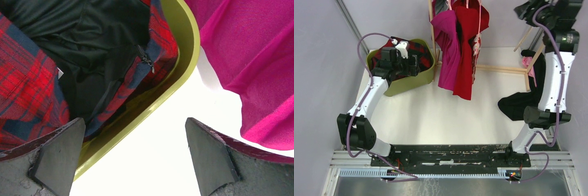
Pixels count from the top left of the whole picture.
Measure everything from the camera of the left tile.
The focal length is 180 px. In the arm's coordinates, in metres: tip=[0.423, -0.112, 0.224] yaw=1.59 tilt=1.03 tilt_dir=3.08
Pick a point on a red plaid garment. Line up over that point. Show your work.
Red plaid garment: at (1, 73)
Going straight down, the gripper lands at: (129, 121)
Error right in the image ≈ -0.148 m
Error up in the image ≈ 0.057 m
Image right, in the arm's axes = (cos(yaw), sin(yaw)) = (cos(1.59), sin(1.59)) = (-0.019, 1.000)
Image up, in the arm's axes = (-sin(yaw), cos(yaw)) = (-1.000, -0.019)
Move = error right × image right + error up × image up = -0.148 × (-0.019, 1.000) + 0.057 × (-1.000, -0.019) = (-0.054, -0.149) m
Target = tip + move = (0.423, -0.112) + (-0.054, -0.149) = (0.369, -0.261) m
Distance to move = √((-0.054)² + (-0.149)²) = 0.158 m
Lined up before the move (within 0.02 m)? 0.158 ≥ 0.02, so no
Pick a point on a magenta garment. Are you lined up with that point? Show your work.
Magenta garment: at (263, 61)
Going straight down, the gripper lands at: (129, 121)
Error right in the image ≈ 0.170 m
Error up in the image ≈ 0.073 m
Image right, in the arm's axes = (cos(yaw), sin(yaw)) = (cos(1.59), sin(1.59)) = (-0.019, 1.000)
Image up, in the arm's axes = (-sin(yaw), cos(yaw)) = (-1.000, -0.019)
Move = error right × image right + error up × image up = 0.170 × (-0.019, 1.000) + 0.073 × (-1.000, -0.019) = (-0.076, 0.169) m
Target = tip + move = (0.423, -0.112) + (-0.076, 0.169) = (0.347, 0.057) m
Distance to move = √((-0.076)² + 0.169²) = 0.185 m
Lined up (within 0.02 m)? 0.185 ≥ 0.02, so no
